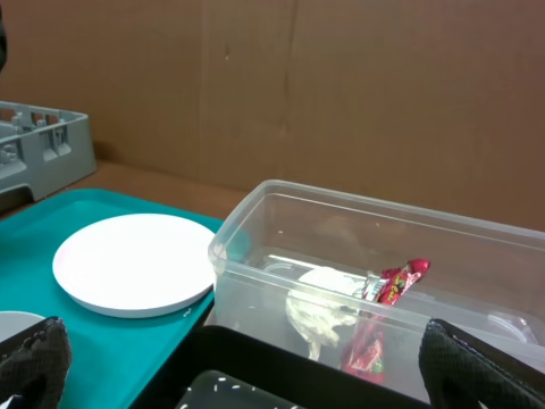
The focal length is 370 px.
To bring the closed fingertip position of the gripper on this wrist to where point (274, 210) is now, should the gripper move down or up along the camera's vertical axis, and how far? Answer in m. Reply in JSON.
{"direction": "up", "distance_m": 0.027}

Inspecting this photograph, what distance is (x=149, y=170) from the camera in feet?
2.283

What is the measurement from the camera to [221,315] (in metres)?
0.306

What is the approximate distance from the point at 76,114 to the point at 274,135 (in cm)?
34.3

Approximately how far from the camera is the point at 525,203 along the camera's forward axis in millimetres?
542

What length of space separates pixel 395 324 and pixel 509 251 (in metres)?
0.208

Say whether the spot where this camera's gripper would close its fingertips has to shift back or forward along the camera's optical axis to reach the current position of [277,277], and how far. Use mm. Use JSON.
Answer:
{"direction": "forward", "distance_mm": 171}

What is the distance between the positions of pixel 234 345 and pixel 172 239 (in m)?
0.199

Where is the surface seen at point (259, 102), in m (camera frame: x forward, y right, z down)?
(0.590, -0.022, -0.163)

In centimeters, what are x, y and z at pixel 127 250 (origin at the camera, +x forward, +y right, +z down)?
(42.8, -17.3, 5.5)

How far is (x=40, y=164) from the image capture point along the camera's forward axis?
525 mm

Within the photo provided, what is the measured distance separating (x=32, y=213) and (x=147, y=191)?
17.9 centimetres

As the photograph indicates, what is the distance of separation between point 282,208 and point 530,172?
13.97 inches

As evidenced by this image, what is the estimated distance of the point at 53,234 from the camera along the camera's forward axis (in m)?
0.450

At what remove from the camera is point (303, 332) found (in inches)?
10.99

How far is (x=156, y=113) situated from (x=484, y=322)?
1.886ft

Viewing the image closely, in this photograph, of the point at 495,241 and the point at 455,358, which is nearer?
the point at 455,358

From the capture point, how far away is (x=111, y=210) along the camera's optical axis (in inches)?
20.61

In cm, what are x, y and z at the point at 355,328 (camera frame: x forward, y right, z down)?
(26.3, 5.8, 8.7)

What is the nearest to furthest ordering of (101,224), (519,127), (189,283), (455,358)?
(455,358), (189,283), (101,224), (519,127)

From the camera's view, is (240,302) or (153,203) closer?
(240,302)

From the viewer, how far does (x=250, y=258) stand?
1.363ft

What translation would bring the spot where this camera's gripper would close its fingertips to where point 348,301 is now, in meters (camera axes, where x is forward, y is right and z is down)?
(0.157, 0.058, 0.030)

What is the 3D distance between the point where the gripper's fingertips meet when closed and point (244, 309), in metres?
0.201

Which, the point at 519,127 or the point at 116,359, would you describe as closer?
the point at 116,359

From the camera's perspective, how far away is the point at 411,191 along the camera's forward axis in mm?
580

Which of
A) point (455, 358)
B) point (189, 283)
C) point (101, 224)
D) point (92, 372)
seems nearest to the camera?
point (455, 358)
